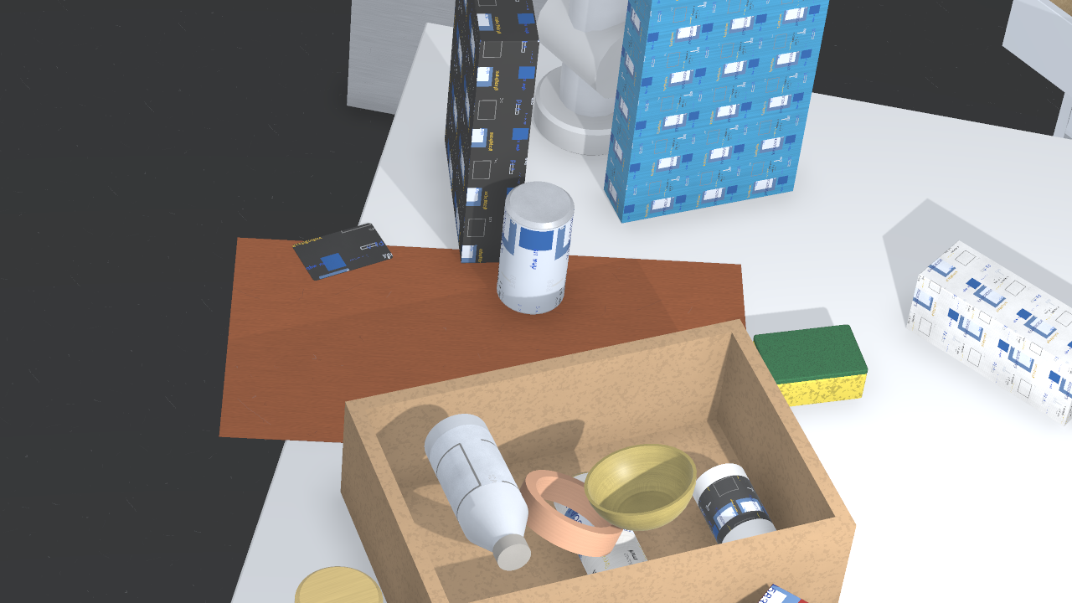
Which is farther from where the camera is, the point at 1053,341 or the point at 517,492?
the point at 1053,341

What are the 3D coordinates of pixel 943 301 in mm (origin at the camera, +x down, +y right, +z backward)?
(0, 391, -2901)

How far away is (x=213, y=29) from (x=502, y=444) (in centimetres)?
189.2

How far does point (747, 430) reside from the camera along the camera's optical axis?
109.17 inches

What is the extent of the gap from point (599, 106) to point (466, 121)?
9.09 inches

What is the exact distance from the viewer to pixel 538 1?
4.213 m

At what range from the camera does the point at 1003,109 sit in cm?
453.2

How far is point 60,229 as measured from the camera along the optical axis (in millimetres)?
4189

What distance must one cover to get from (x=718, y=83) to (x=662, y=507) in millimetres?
531

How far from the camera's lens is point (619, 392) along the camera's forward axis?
2.766 meters

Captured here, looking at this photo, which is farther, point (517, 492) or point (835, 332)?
point (835, 332)

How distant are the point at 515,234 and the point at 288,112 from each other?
1591mm

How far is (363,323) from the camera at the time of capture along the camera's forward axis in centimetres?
290.1

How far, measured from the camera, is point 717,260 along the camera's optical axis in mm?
3003

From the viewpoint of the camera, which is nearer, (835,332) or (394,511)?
(394,511)

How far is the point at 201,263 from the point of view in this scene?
4163 mm

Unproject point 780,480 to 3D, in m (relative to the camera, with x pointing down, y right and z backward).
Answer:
(0.161, 0.220, -2.718)
